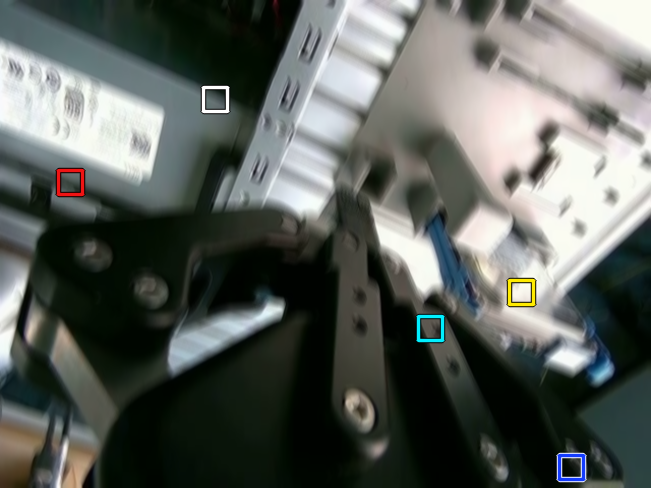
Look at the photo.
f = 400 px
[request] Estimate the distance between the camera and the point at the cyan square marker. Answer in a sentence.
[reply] The camera depth at the point at the cyan square marker is 9.4 cm.
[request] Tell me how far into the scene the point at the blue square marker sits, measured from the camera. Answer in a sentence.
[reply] The camera sees the point at the blue square marker at a depth of 7.5 cm.
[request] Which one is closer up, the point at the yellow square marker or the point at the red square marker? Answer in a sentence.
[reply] When the point at the yellow square marker and the point at the red square marker are compared by distance to the camera, the closer is the point at the red square marker.
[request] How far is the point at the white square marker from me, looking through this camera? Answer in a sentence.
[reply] The photo places the point at the white square marker at a depth of 18.9 cm.
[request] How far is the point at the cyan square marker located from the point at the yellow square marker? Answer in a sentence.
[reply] A string stretched from the point at the cyan square marker to the point at the yellow square marker would measure 21.6 cm.
